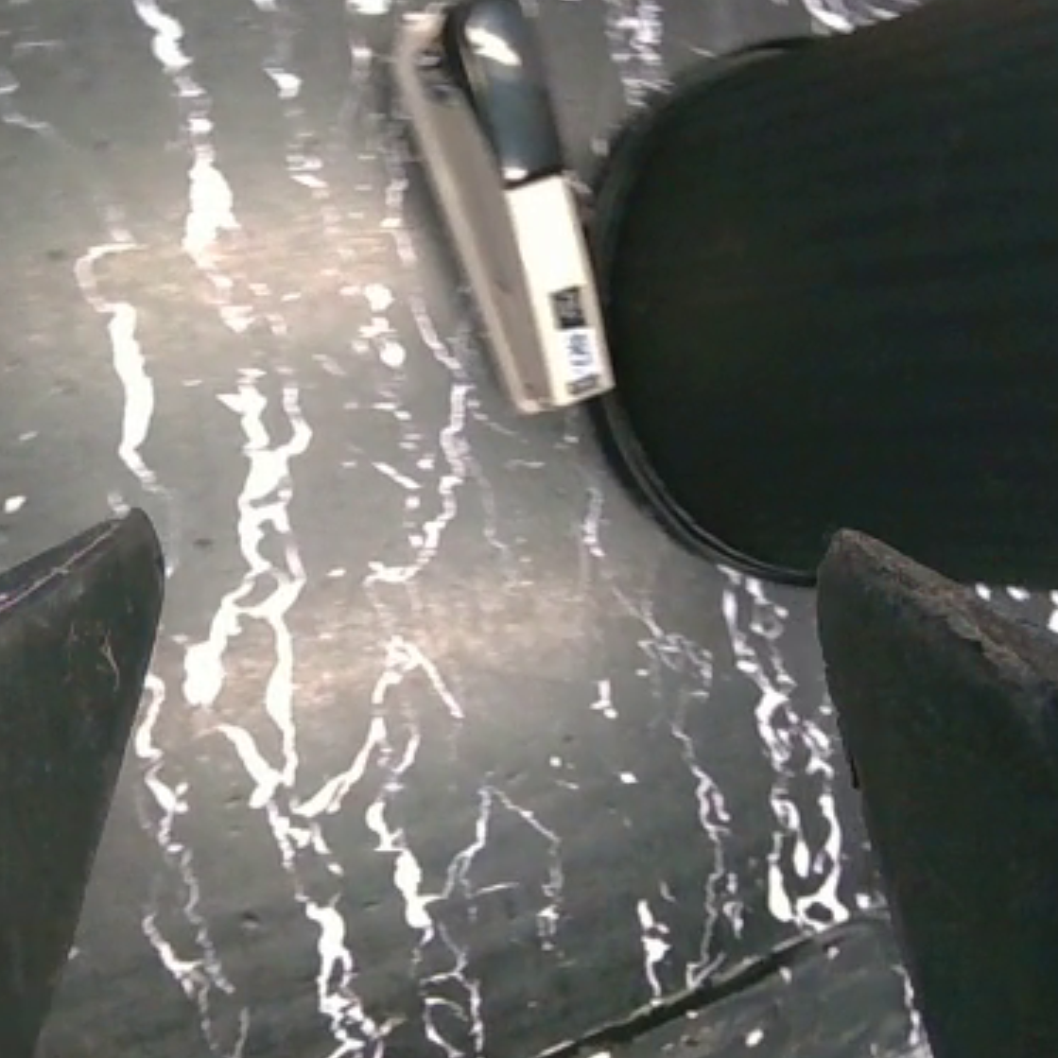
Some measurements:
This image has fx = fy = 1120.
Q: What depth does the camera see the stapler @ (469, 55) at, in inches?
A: About 14.3in
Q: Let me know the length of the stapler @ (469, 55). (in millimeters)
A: About 144mm
